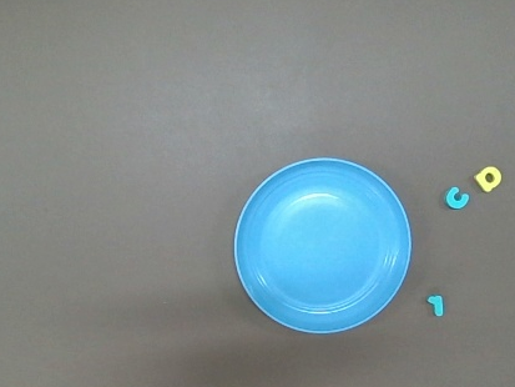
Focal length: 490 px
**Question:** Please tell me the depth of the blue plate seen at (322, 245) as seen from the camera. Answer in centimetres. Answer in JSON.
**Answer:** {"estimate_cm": 56.0}

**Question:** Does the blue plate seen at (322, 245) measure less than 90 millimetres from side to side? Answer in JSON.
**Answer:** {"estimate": false}

